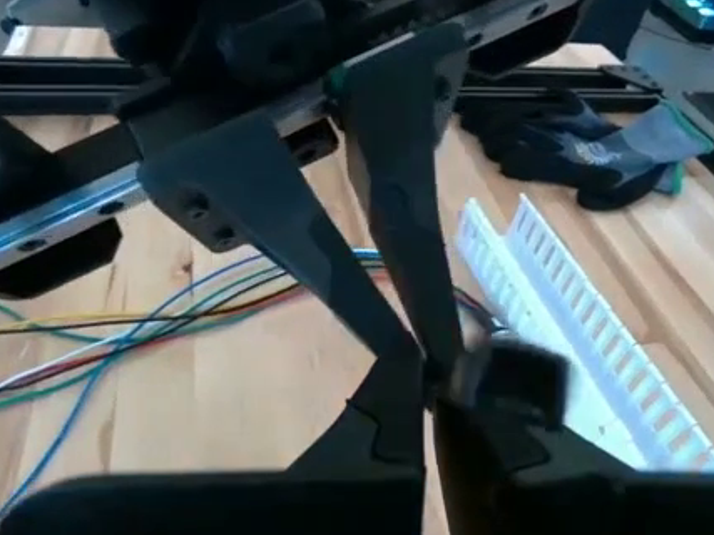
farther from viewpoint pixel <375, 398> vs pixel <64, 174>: Pixel <64, 174>
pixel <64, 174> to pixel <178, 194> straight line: 1.3 inches
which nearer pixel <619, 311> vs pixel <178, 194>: Pixel <178, 194>
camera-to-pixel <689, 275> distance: 17.9 inches
